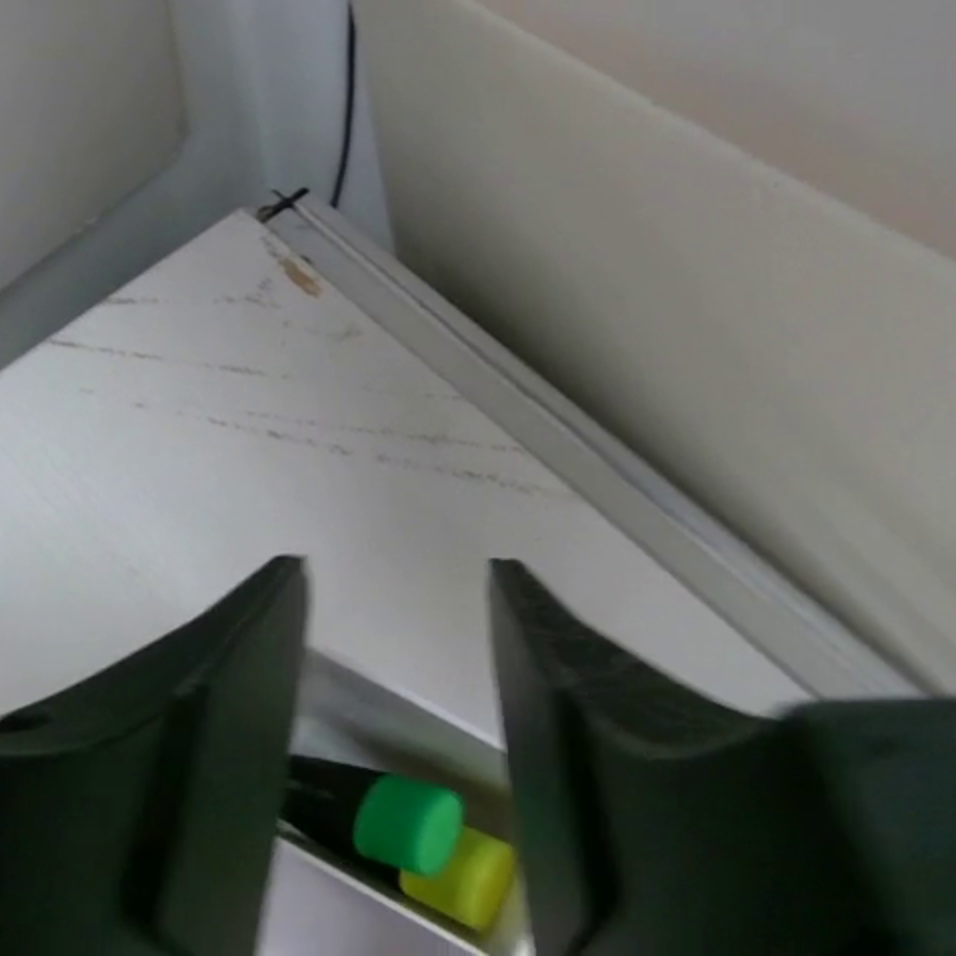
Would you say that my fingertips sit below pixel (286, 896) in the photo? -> No.
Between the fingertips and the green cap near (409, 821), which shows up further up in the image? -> In the image, the fingertips appear further up.
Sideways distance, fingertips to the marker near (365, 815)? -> Just about 1.3 cm to the left.
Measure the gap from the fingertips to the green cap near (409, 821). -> Estimated at 12.1 cm.
